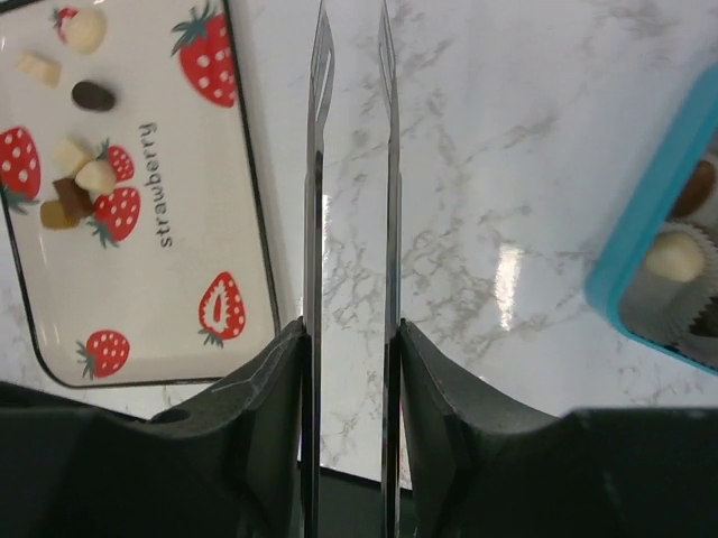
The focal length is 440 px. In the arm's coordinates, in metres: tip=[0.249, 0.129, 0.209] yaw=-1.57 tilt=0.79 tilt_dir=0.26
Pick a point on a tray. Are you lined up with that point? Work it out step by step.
Tray: pixel (158, 296)
Where the gripper would land if it went straight down: (419, 270)
Gap right in the image ≈ -0.235 m
Gap up in the image ≈ -0.028 m
Image right, in the arm's axes = (cos(yaw), sin(yaw)) = (cos(-1.57), sin(-1.57)) = (0.001, -1.000)
Image up, in the arm's axes = (-sin(yaw), cos(yaw)) = (1.000, 0.001)
Move = gap right × image right + gap up × image up = -0.235 × (0.001, -1.000) + (-0.028) × (1.000, 0.001) = (-0.028, 0.235) m
Target = tip + move = (0.249, 0.129) + (-0.028, 0.235) = (0.221, 0.364) m
Length of the move = √((-0.028)² + 0.235²) = 0.237 m
Lined up (within 0.02 m)? 0.237 ≥ 0.02, so no
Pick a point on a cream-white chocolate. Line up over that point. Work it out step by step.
Cream-white chocolate: pixel (674, 258)
Where the gripper would land if it went straight down: (419, 270)
Gap right in the image ≈ 0.162 m
Gap up in the image ≈ 0.013 m
Image right, in the arm's axes = (cos(yaw), sin(yaw)) = (cos(-1.57), sin(-1.57)) = (0.001, -1.000)
Image up, in the arm's axes = (-sin(yaw), cos(yaw)) = (1.000, 0.001)
Move = gap right × image right + gap up × image up = 0.162 × (0.001, -1.000) + 0.013 × (1.000, 0.001) = (0.013, -0.162) m
Target = tip + move = (0.249, 0.129) + (0.013, -0.162) = (0.262, -0.033) m
Length of the move = √(0.013² + (-0.162)²) = 0.163 m
Lined up to begin with (within 0.02 m)? 0.163 ≥ 0.02, so no
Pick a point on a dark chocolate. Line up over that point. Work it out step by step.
Dark chocolate: pixel (93, 98)
Where the gripper would land if it went straight down: (419, 270)
Gap right in the image ≈ -0.270 m
Gap up in the image ≈ 0.144 m
Image right, in the arm's axes = (cos(yaw), sin(yaw)) = (cos(-1.57), sin(-1.57)) = (0.001, -1.000)
Image up, in the arm's axes = (-sin(yaw), cos(yaw)) = (1.000, 0.001)
Move = gap right × image right + gap up × image up = -0.270 × (0.001, -1.000) + 0.144 × (1.000, 0.001) = (0.144, 0.270) m
Target = tip + move = (0.249, 0.129) + (0.144, 0.270) = (0.393, 0.399) m
Length of the move = √(0.144² + 0.270²) = 0.306 m
Lined up to begin with (within 0.02 m)? 0.306 ≥ 0.02, so no
